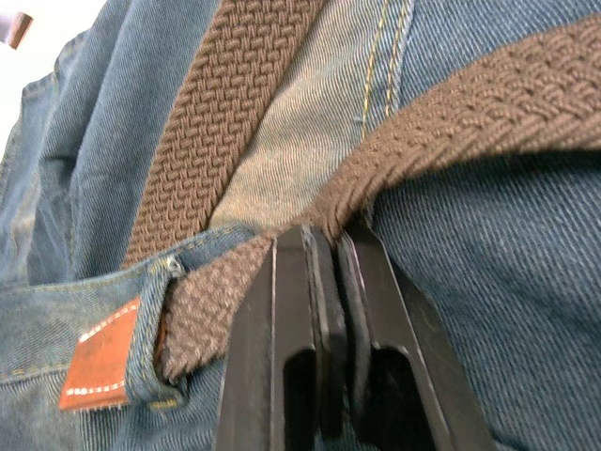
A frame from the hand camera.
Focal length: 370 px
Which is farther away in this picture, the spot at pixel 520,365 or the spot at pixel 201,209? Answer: spot at pixel 201,209
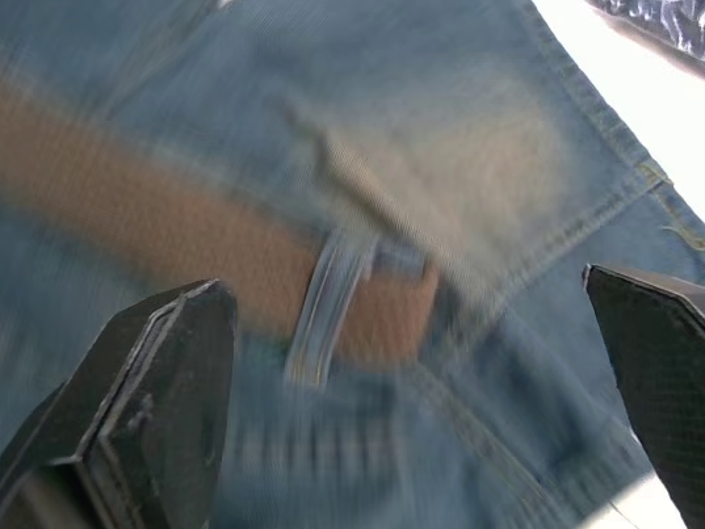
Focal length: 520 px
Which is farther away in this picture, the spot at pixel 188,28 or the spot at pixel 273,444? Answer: spot at pixel 188,28
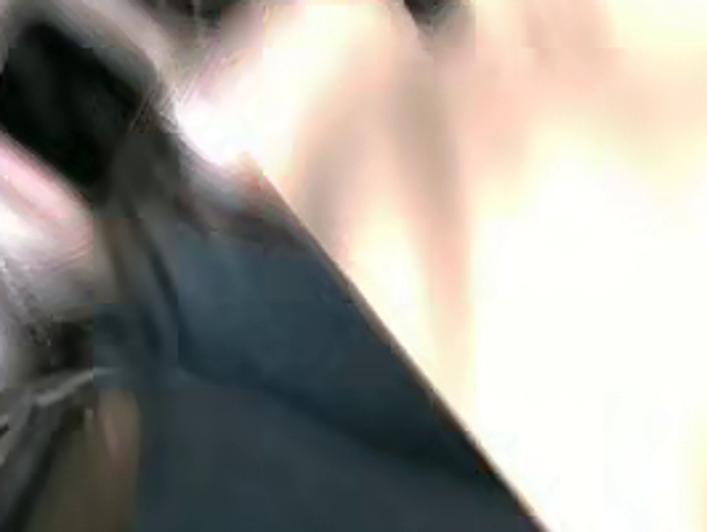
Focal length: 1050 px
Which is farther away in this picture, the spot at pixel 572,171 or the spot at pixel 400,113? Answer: spot at pixel 400,113
